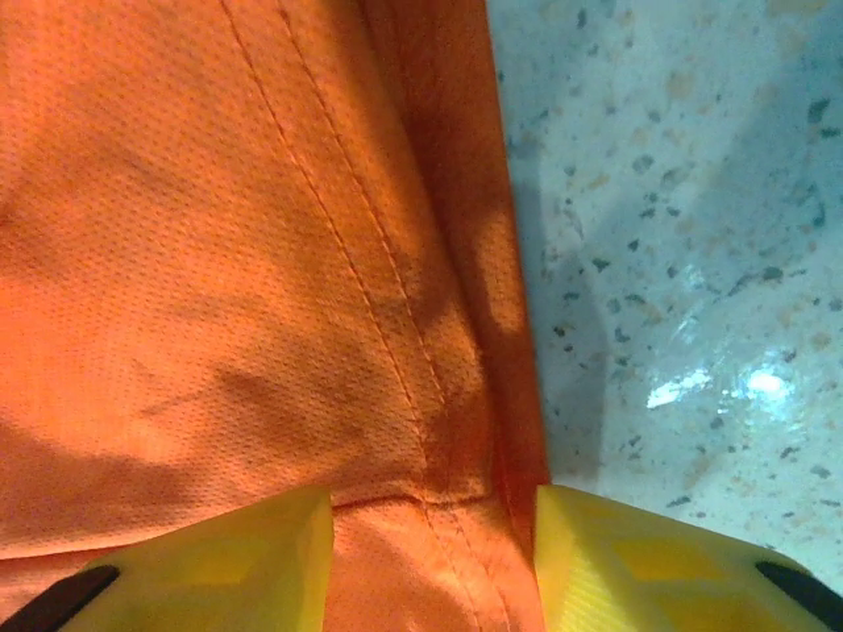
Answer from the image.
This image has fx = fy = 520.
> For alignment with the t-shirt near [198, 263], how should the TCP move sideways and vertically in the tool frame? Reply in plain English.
The move is 4.1 cm left and 4.1 cm up.
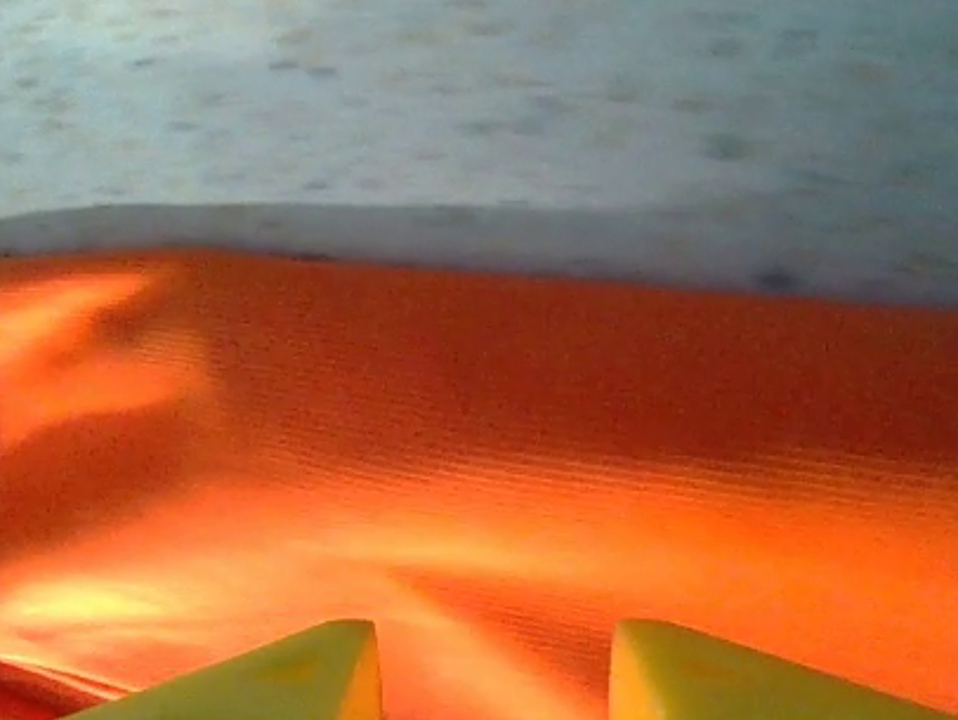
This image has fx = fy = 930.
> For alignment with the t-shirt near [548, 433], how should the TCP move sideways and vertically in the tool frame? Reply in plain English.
The move is 0.8 cm right and 0.0 cm up.
